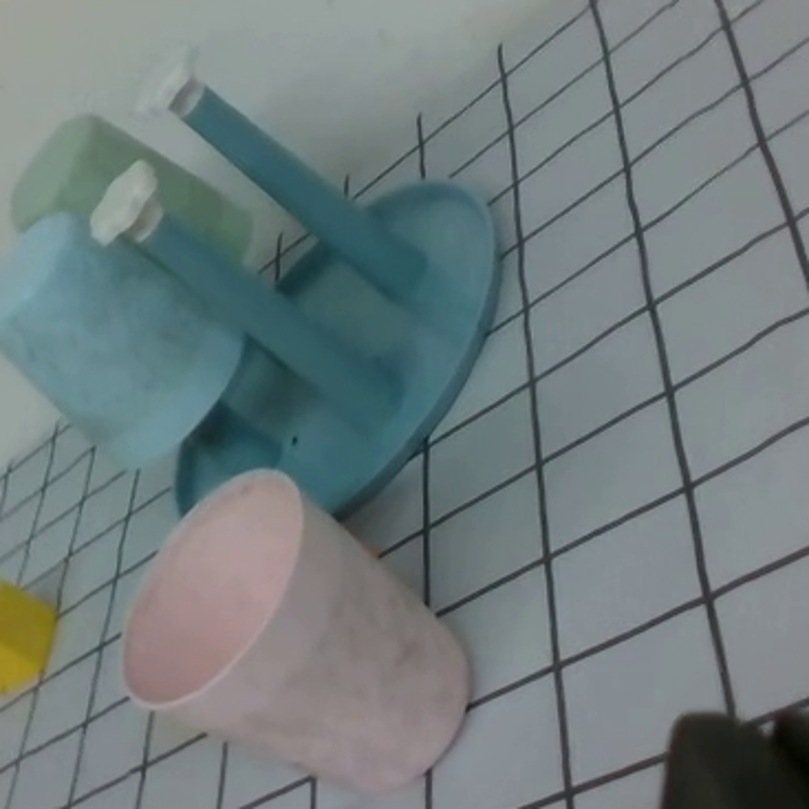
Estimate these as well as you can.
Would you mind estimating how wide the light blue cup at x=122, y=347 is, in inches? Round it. 3 in.
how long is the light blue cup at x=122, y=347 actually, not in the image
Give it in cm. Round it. 10 cm.
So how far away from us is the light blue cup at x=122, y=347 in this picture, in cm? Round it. 51 cm.
